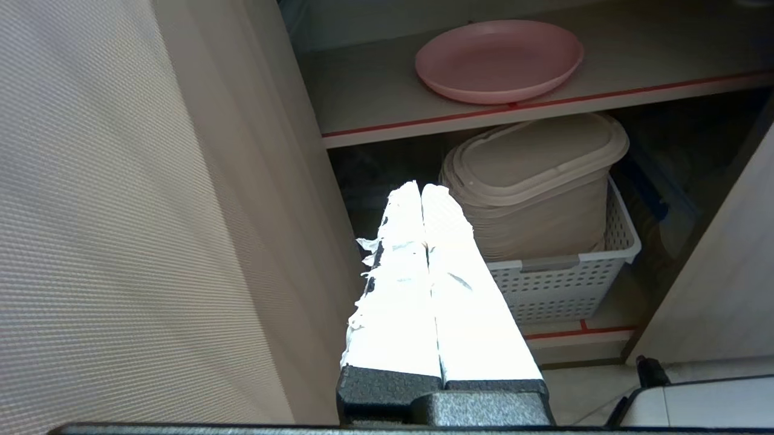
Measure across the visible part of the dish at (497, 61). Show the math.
True span ≈ 19.3 cm
Edge pixels: (415, 69), (583, 54)
Span in pixels = √((583 − 415)² + (69 − 54)²) = 169 px
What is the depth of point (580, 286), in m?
0.599
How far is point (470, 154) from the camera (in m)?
0.540
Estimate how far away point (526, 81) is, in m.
0.450
